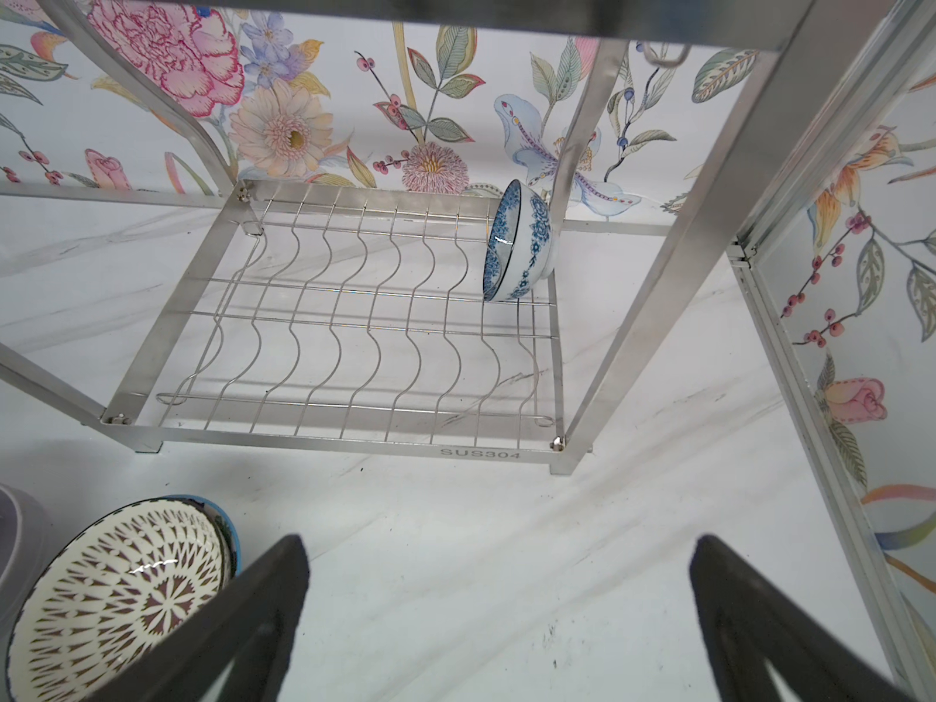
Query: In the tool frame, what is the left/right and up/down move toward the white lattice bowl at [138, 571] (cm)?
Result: Move 26.0 centimeters to the left and 18.9 centimeters down.
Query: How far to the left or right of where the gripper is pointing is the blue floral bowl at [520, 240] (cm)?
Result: Looks like 2.6 centimeters to the right.
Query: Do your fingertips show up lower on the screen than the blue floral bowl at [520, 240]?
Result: Yes.
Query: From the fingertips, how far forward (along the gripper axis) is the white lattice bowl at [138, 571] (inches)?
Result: 4.9 inches more.
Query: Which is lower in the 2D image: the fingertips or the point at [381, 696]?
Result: The point at [381, 696] is lower in the 2D image.
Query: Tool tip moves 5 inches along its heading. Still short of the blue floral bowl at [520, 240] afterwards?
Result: Yes.
